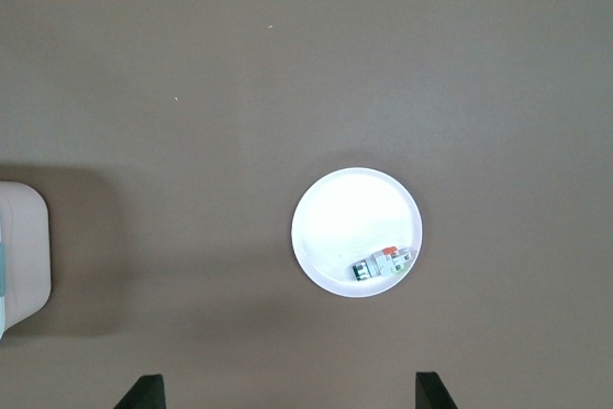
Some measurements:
### Find the true width of the white plate. Measure in centimeters. Format: JSON
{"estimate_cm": 18.6}

### What is the depth value of the white plate, in centimeters? Format: JSON
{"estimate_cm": 61.3}

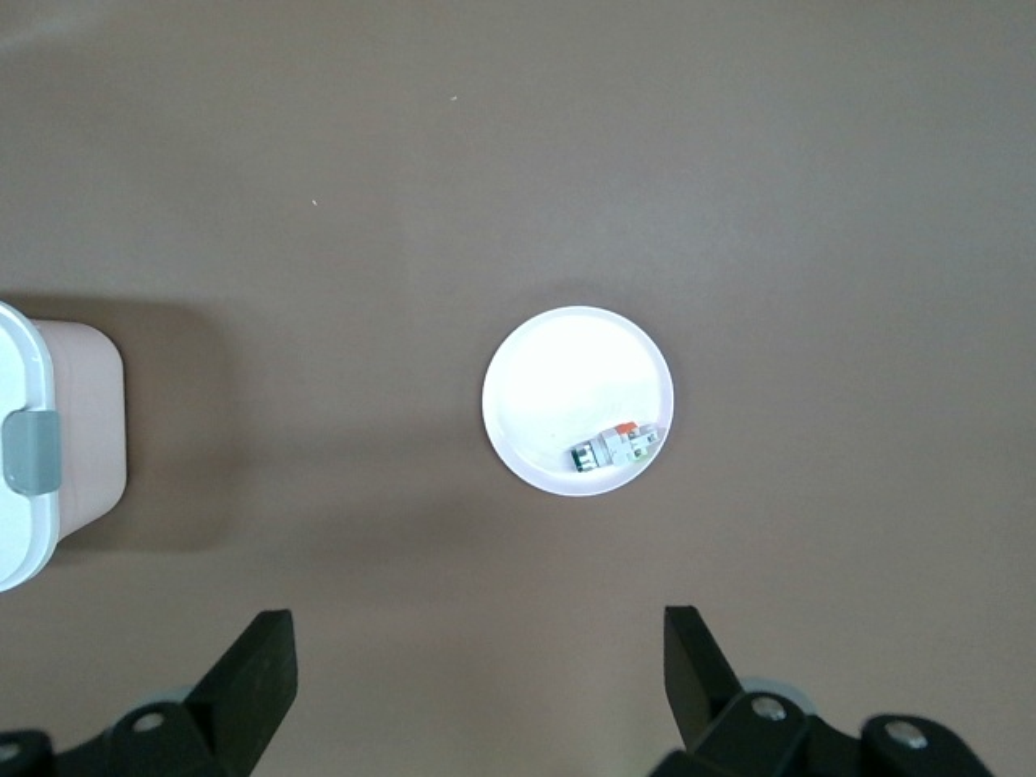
### What is the depth value of the white plate, in centimeters? Format: JSON
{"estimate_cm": 61.6}

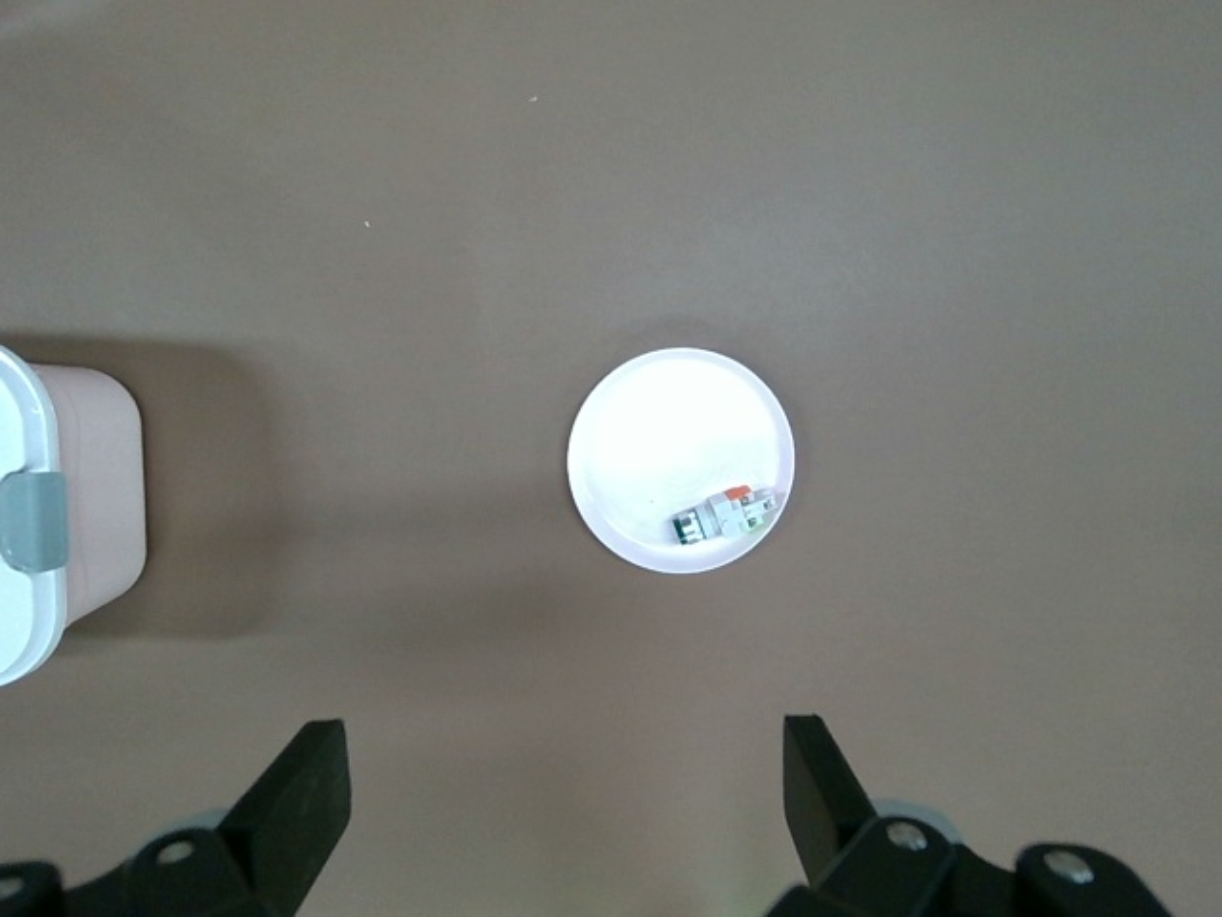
### What is the depth value of the white plate at (680, 425), in centimeters? Format: JSON
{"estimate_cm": 61.2}

